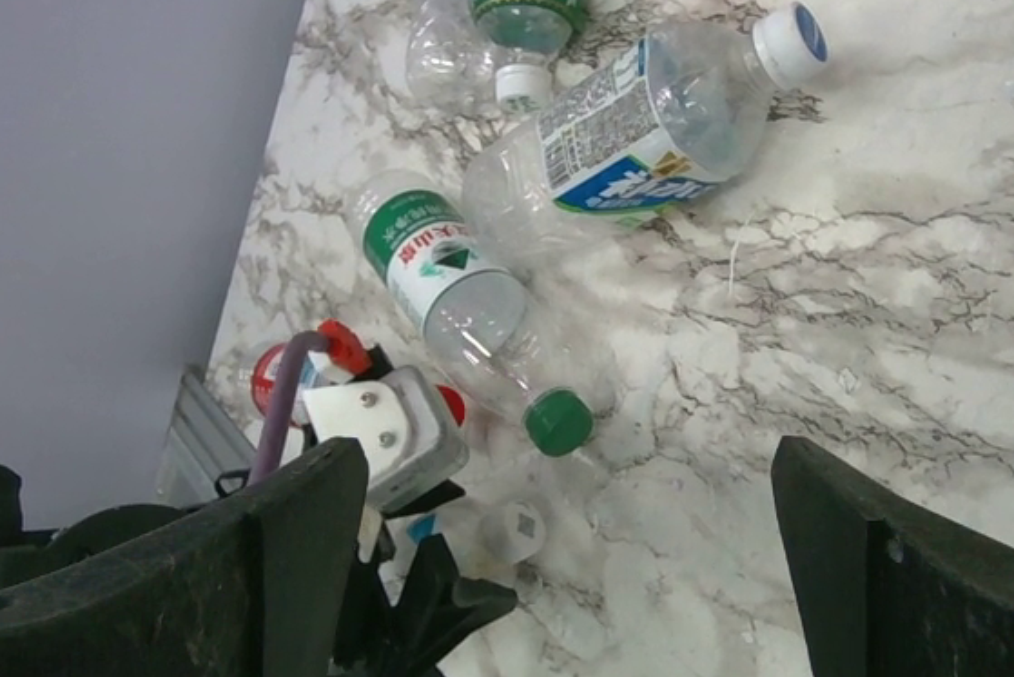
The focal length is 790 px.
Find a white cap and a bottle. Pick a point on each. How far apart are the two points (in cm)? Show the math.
White cap: at (789, 37), depth: about 30.9 cm
Bottle: at (644, 137), depth: about 33.5 cm
Difference across the image: about 6.5 cm
Depth difference = 33.5 - 30.9 = 2.6 cm
Straight-line distance = sqrt(difference across the image^2 + depth difference^2) = sqrt(6.5^2 + 2.6^2) = 7.0 cm
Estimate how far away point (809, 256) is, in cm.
34.7
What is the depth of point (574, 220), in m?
0.38
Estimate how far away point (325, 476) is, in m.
0.13
